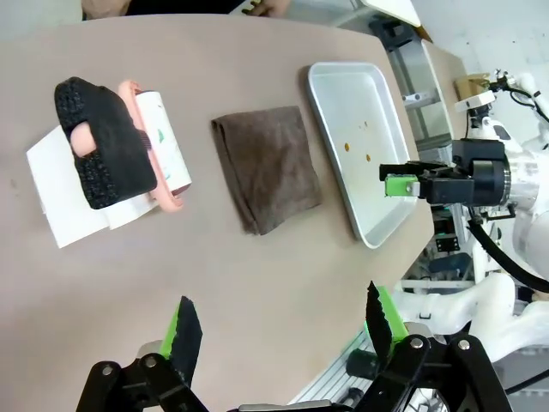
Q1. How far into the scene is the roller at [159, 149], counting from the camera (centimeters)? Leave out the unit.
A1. 26.9

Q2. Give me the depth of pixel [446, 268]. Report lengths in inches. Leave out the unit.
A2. 86.9

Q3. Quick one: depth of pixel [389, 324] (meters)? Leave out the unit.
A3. 0.108

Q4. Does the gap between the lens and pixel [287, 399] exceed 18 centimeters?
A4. yes

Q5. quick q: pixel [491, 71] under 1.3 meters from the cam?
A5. no

